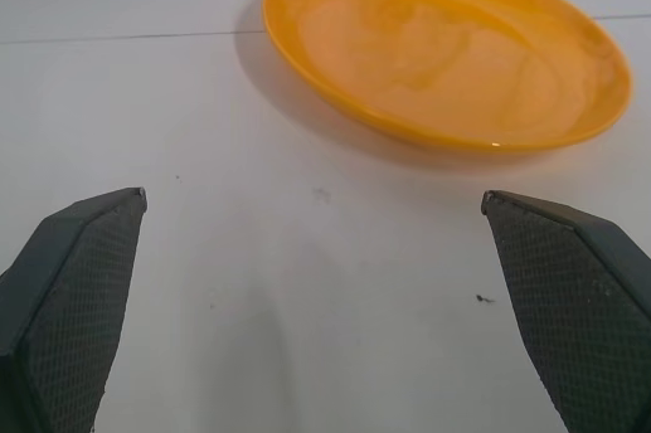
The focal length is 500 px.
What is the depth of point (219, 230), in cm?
17.9
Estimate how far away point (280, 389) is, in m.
0.141
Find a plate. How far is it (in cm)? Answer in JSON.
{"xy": [442, 50], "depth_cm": 27.1}
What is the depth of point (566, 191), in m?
0.212
